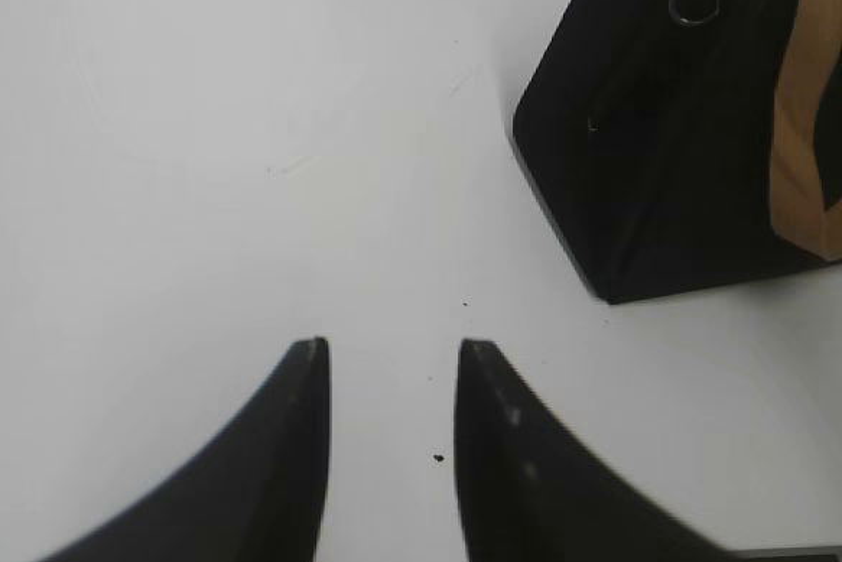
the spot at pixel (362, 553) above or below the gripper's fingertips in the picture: Below.
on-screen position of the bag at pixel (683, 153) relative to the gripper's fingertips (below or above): Above.
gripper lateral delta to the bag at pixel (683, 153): Right: 12.9 centimeters.
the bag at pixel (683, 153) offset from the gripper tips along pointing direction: 19.9 centimeters.
